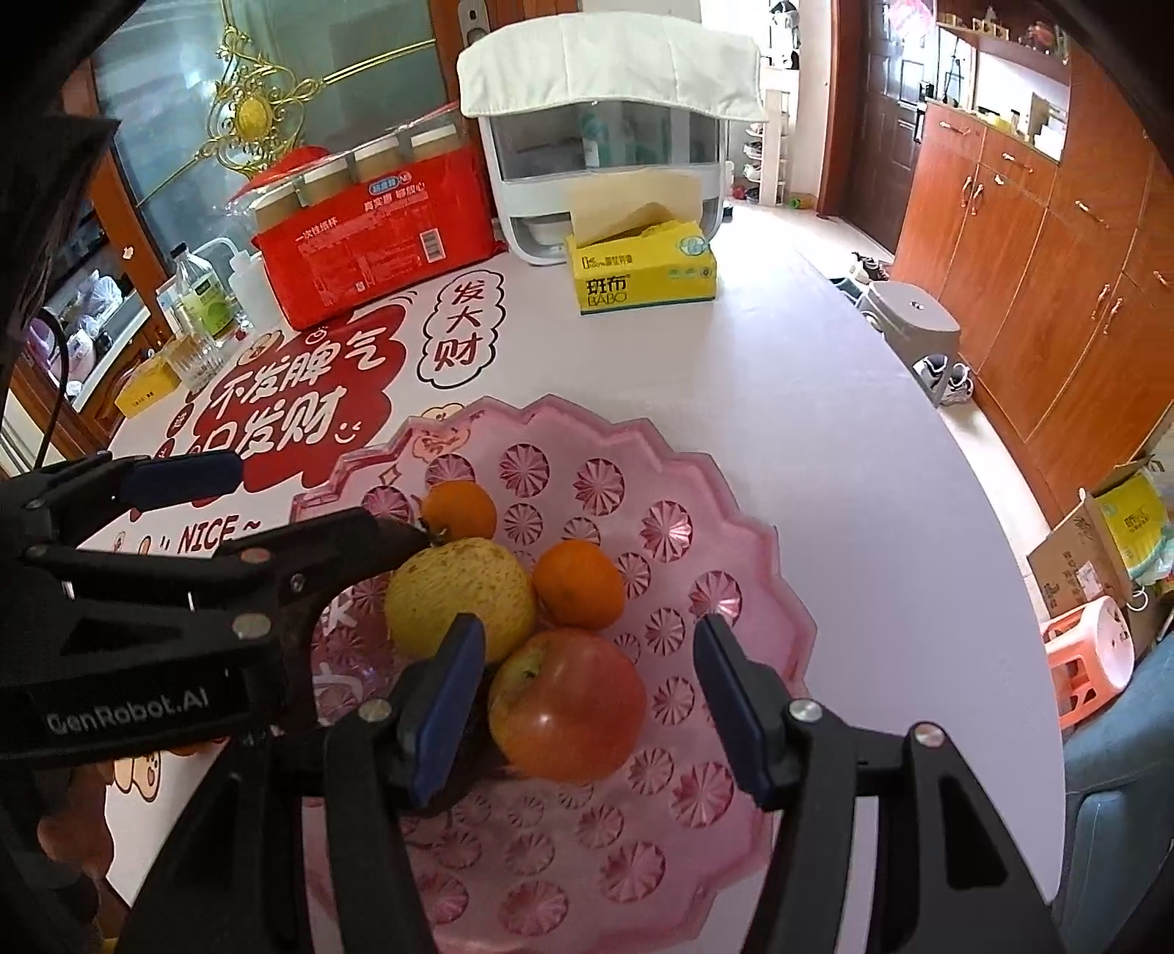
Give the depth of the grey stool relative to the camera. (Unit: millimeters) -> 869
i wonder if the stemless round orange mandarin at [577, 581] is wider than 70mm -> No.
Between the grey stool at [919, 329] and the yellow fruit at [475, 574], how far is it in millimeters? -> 1239
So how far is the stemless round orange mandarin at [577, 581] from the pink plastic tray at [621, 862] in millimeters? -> 124
